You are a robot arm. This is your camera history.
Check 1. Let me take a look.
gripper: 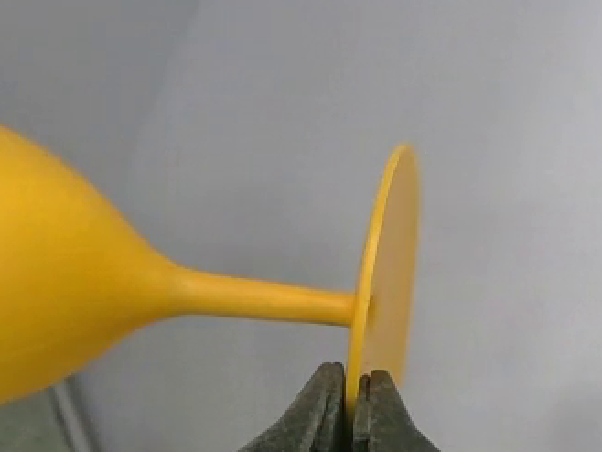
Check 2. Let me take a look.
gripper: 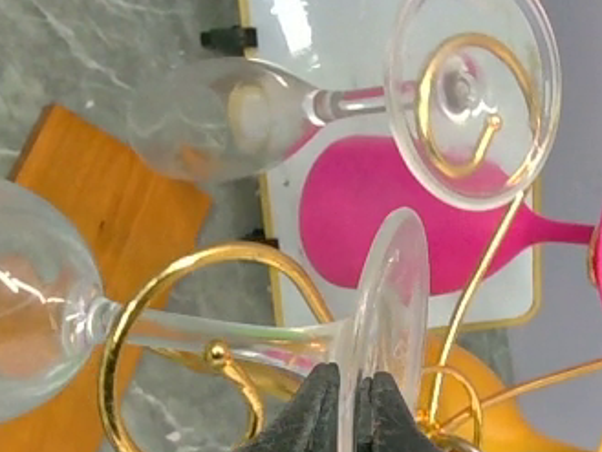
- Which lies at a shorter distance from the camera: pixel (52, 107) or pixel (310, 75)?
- Pixel (52, 107).
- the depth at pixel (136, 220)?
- Approx. 48.4 centimeters.
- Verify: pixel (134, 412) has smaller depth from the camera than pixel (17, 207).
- No.
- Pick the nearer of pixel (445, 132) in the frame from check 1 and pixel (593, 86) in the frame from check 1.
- Pixel (593, 86) in the frame from check 1.
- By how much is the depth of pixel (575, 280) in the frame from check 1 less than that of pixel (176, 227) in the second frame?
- 18.2 centimeters.
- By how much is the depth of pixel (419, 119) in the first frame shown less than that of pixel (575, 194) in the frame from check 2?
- 24.3 centimeters.
